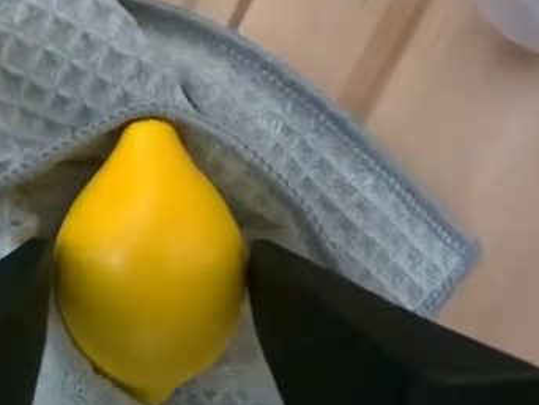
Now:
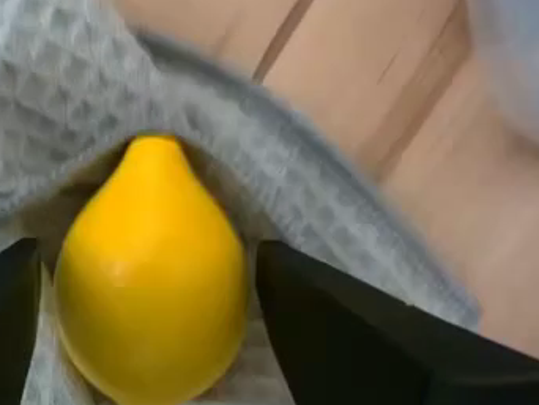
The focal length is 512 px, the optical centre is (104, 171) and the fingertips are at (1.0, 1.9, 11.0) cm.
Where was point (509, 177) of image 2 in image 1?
[500, 85]
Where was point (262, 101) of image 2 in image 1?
[252, 56]
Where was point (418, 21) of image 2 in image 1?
out of view
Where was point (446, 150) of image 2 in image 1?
[435, 65]
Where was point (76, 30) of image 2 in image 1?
out of view
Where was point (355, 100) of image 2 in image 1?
[339, 26]
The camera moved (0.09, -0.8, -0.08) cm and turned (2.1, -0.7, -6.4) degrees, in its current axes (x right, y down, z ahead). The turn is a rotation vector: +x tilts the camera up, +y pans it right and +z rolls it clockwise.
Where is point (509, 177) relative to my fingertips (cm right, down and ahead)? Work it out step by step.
Match in image 1: (500, 85)
Lens distortion: small
Without the rotation = (500, 85) rotated by (-2.1, 0.7, 6.4) degrees = (515, 149)
Shift in y = 149 − 177 = -28 px
Pixels from centre = 149 − 171 = -22 px
Depth = (focal length × move down − pixels from centre × move ahead) / shift = (512 × (-0.8) − (-22) × (-0.08)) / (-28) = (-409.6 − 1.76) / (-28) = -411.36 / (-28) = 14.7 cm
Right of the camera ≈ 11.8 cm
Down from the camera ≈ 0.2 cm
Offset = (right, down, depth) − fingertips = (11.8, 0.2, 14.7) − (1.0, 1.9, 11.0) = (10.8, -1.7, 3.7) cm
Would closing now pinch that exact spot? no
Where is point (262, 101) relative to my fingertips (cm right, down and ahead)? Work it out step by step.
Match in image 1: (252, 56)
Lens distortion: small
Without the rotation = (252, 56) rotated by (-2.1, 0.7, 6.4) degrees = (269, 93)
Shift in y = 93 − 101 = -8 px, too small to triangulate
Depth ≈ 12.6 cm
Right of the camera = (x − centre x) × depth / focal length = (262 − 104) × 12.6 / 512 = 3.9 cm
Down from the camera = (y − centre y) × depth / focal length = (101 − 171) × 12.6 / 512 = -1.7 cm
Offset = (right, down, depth) − fingertips = (3.9, -1.7, 12.6) − (1.0, 1.9, 11.0) = (2.9, -3.6, 1.6) cm
Would closing now pinch that exact spot? no
